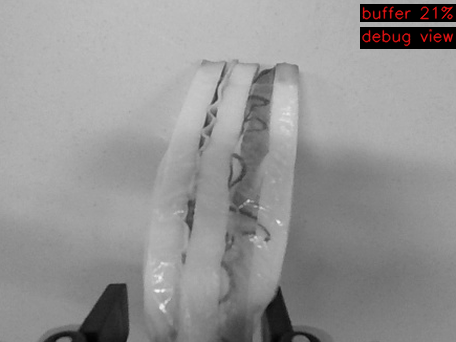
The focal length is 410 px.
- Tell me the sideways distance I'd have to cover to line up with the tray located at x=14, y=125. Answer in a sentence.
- Measured left/right from the fingertips, the tray located at x=14, y=125 sits 9 centimetres left.
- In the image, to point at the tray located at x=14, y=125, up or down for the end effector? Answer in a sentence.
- The gripper, to aim squarely at the tray located at x=14, y=125, must move in the image up.
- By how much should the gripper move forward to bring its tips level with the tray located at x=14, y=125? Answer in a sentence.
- To be level with the tray located at x=14, y=125, the gripper must still advance 5 centimetres.
